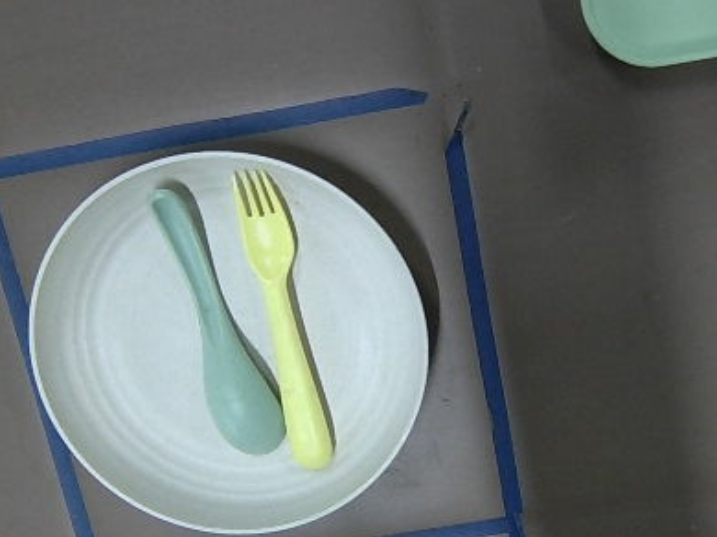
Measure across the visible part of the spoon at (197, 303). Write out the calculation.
True span ≈ 14.7 cm
Opposite edges: (151, 202), (265, 453)
Apparent span = √((265 − 151)² + (453 − 202)²) = 276 px
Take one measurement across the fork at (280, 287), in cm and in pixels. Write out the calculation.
True span ≈ 16.1 cm
Opposite edges: (254, 171), (320, 467)
Apparent span = √((320 − 254)² + (467 − 171)²) = 303 px
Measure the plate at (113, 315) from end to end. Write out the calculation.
True span ≈ 20.2 cm
Opposite edges: (86, 200), (368, 482)
Apparent span = √((368 − 86)² + (482 − 200)²) = 399 px
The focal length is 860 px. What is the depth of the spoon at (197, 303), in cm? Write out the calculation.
Distance from the camera = focal length × true span ÷ apparent span = 860 × 14.7 ÷ 276 = 45.8 cm
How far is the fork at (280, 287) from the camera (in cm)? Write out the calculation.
Distance from the camera = focal length × true span ÷ apparent span = 860 × 16.1 ÷ 303 = 45.7 cm
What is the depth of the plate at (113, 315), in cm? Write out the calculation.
Distance from the camera = focal length × true span ÷ apparent span = 860 × 20.2 ÷ 399 = 43.5 cm
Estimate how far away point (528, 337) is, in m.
0.462
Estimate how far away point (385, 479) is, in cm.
48.3
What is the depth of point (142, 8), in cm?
42.2
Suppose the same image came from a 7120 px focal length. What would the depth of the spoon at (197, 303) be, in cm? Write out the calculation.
Distance from the camera = focal length × true span ÷ apparent span = 7120 × 14.7 ÷ 276 = 379.2 cm
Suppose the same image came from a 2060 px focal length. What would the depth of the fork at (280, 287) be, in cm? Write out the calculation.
Distance from the camera = focal length × true span ÷ apparent span = 2060 × 16.1 ÷ 303 = 109.5 cm
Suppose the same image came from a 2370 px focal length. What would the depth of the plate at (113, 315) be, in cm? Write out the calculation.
Distance from the camera = focal length × true span ÷ apparent span = 2370 × 20.2 ÷ 399 = 120.0 cm
